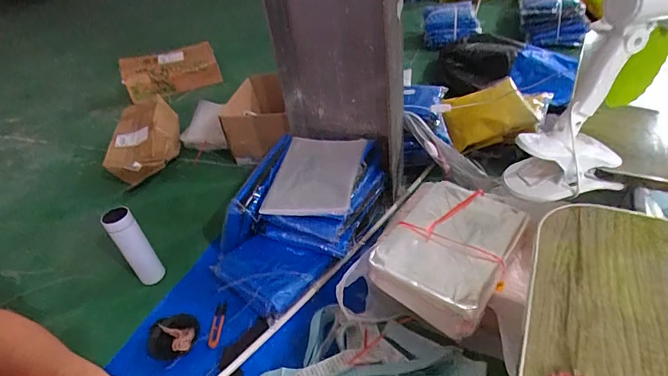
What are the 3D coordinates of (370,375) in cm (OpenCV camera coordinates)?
(7.1, 36.0, 73.9)

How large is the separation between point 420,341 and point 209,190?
928 millimetres

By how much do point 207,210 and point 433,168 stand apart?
0.748 meters

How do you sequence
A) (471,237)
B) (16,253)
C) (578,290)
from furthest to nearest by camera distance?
(16,253)
(471,237)
(578,290)

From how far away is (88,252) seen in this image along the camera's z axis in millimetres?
1173

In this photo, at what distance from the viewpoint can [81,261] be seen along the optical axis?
1153mm

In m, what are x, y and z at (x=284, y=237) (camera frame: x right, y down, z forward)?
(-0.129, 0.128, 1.000)

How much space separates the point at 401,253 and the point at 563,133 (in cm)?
41.5

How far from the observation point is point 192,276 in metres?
1.030

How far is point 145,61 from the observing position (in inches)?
80.84

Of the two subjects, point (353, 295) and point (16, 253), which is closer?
point (353, 295)

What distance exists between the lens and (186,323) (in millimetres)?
909

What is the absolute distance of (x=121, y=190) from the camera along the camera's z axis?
142.1 cm

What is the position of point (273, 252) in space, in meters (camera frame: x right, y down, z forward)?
(-0.160, 0.172, 1.021)

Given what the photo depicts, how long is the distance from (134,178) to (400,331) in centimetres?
108.1

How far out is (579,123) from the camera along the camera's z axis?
48.6 centimetres

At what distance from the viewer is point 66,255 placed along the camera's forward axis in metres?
1.190

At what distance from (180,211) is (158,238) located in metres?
0.119

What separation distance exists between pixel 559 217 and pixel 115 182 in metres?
1.492

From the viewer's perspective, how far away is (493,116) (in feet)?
4.065

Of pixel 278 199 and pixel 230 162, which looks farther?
pixel 230 162

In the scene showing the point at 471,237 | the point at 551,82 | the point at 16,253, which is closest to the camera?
the point at 471,237
